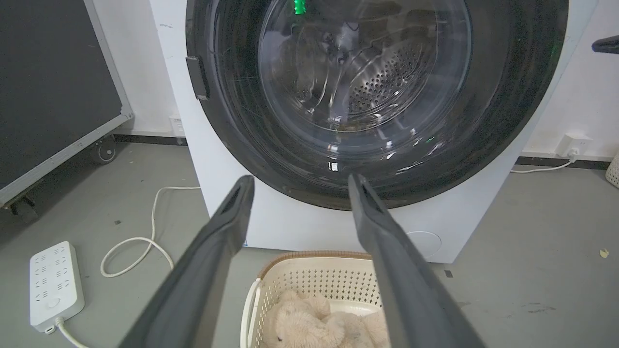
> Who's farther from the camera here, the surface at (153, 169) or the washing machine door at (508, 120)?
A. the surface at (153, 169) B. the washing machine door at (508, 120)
A
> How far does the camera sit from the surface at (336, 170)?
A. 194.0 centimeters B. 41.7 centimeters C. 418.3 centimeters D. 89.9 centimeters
B
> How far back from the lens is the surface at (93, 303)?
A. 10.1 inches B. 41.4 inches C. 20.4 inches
C
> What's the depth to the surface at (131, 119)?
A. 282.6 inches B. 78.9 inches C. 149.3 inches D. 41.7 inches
D
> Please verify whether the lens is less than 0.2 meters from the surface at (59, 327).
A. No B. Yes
A
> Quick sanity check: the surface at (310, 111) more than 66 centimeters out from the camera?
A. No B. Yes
A
